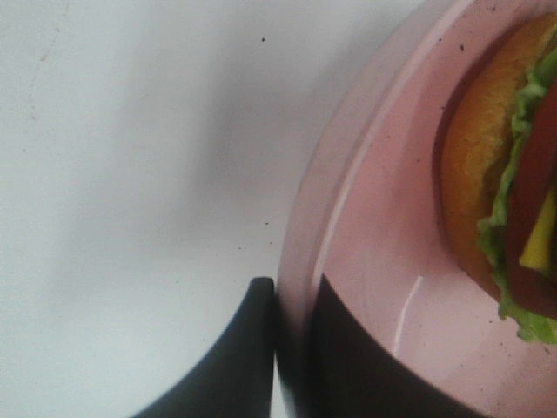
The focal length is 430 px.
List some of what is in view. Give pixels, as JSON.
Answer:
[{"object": "burger", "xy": [500, 183]}, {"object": "pink plate", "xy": [365, 219]}]

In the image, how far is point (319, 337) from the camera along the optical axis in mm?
87

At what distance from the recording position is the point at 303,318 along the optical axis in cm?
9.6

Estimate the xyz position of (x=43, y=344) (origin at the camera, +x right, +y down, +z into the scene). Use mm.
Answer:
(-96, 61, 178)

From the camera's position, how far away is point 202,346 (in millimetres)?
210

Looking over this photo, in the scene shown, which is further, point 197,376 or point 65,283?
point 65,283

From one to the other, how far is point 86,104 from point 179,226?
0.206 ft

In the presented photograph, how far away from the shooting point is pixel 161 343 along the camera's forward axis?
7.92 inches

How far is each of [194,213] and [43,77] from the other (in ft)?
0.259

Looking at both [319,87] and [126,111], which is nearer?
[126,111]

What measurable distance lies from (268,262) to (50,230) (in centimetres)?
9.8

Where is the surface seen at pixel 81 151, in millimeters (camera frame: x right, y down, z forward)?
(-77, -16, 170)

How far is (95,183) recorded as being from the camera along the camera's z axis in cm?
17.5

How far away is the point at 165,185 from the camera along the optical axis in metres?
0.187

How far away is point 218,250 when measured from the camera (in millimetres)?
204

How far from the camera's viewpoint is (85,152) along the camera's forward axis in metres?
0.171

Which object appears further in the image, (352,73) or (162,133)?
(352,73)
